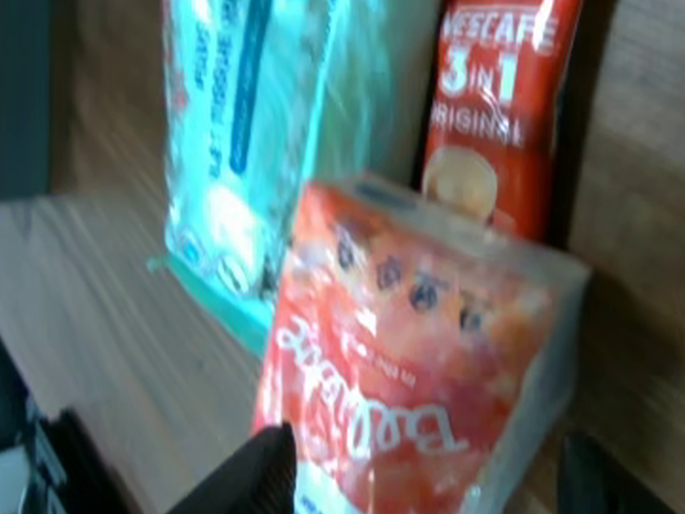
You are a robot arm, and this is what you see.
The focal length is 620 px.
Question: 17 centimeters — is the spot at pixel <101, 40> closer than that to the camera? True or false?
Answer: False.

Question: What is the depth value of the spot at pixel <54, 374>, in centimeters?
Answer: 43.4 centimeters.

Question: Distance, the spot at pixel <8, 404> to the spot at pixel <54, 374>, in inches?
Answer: 90.8 inches.

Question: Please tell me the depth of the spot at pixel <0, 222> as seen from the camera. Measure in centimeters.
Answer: 45.4 centimeters.

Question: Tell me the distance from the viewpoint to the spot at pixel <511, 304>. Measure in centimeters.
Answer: 9.5 centimeters.

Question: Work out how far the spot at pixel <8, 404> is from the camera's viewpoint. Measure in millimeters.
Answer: 2450 millimeters.

